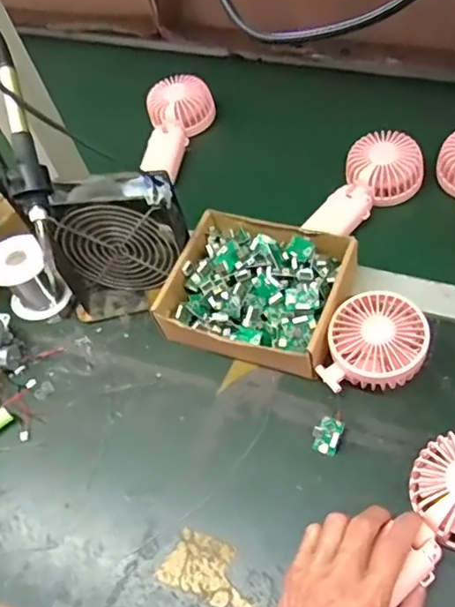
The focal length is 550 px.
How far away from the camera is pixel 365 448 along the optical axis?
1.497 feet

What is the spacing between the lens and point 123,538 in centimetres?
45.9

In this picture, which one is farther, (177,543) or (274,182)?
(274,182)

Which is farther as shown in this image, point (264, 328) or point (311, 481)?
point (264, 328)

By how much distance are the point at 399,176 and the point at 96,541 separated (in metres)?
0.47

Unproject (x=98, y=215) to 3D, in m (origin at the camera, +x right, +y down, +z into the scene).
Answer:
(-0.115, -0.079, 0.531)

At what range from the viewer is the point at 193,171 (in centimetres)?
105.5

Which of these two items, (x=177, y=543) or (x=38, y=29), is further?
(x=38, y=29)

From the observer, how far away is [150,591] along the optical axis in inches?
16.94

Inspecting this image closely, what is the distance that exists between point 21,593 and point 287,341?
292 mm

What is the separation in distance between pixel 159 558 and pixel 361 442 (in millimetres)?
189

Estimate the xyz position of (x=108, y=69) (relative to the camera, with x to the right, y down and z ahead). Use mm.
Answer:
(-188, -382, 959)

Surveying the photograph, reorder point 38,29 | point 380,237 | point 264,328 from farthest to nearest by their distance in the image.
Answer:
point 38,29 > point 380,237 > point 264,328

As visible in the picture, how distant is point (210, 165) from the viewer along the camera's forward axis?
104.7 cm

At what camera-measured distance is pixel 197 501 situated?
465 mm

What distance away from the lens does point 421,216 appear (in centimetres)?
71.7

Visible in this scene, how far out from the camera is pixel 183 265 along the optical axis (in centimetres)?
55.7

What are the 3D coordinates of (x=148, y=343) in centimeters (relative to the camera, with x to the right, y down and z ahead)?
(-7.6, 4.1, 56.4)

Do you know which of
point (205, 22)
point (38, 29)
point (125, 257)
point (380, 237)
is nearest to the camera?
point (125, 257)

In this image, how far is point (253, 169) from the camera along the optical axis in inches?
40.95

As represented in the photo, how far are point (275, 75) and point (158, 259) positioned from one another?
49.4 cm

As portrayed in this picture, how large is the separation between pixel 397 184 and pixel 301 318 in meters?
0.23
